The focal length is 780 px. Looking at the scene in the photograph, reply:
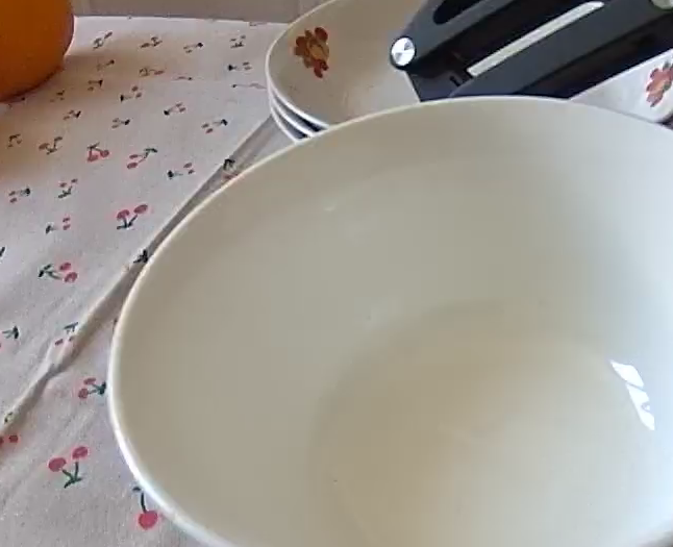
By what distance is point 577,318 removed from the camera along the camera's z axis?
151mm

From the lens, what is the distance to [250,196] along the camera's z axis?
0.495ft

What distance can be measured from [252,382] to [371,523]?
0.03 m

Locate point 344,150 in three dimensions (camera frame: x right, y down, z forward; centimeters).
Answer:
(0.1, -2.5, 15.7)

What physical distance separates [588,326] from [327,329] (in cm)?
5.2

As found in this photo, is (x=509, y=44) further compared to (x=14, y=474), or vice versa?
(x=14, y=474)

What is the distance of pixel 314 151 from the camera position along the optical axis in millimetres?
156

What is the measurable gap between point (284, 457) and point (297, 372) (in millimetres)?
19

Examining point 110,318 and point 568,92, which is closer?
point 568,92

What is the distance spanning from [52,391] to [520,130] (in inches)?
7.40

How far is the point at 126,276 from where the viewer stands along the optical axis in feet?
0.98

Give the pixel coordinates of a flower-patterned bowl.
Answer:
(649,83)

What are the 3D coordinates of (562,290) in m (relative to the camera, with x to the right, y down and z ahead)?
(0.045, 0.003, 0.153)

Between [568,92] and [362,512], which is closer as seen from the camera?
[362,512]

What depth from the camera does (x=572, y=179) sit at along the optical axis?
148 millimetres

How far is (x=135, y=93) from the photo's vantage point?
0.42 m

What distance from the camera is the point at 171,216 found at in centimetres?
32.0

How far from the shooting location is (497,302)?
158 mm
